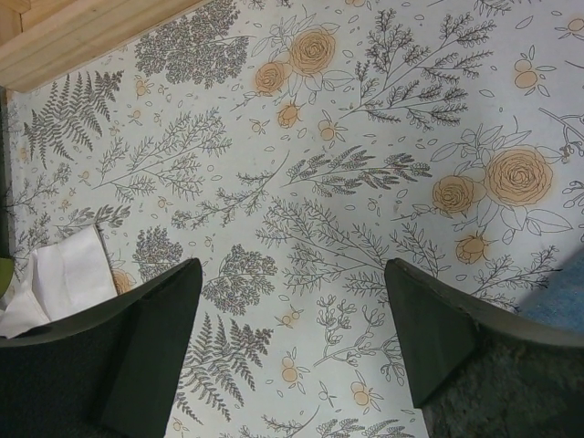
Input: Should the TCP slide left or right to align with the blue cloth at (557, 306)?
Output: Right
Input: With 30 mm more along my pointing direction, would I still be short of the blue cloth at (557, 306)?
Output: No
